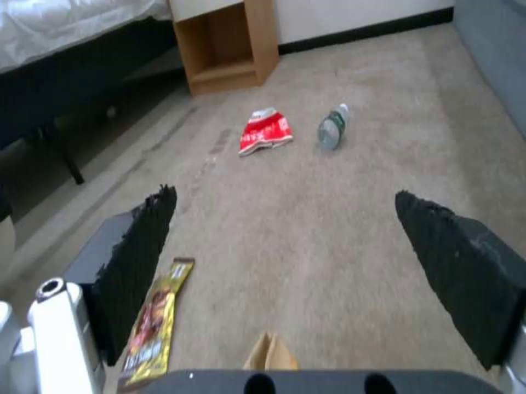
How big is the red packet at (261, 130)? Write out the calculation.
Actual size: about 14.9 cm
Edges: (241, 136), (288, 122)
Apparent size = sqrt((288 - 241)^2 + (136 - 122)^2) = 49 px
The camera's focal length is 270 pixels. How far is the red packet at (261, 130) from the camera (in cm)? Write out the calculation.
Depth = focal length * actual size / apparent size = 270 * 14.9 / 49 = 82.1 cm
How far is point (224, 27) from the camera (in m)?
1.494
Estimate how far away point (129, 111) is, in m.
1.517
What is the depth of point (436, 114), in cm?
71.1
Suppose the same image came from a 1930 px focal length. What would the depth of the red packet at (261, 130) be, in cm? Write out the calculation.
Depth = focal length * actual size / apparent size = 1930 * 14.9 / 49 = 586.9 cm
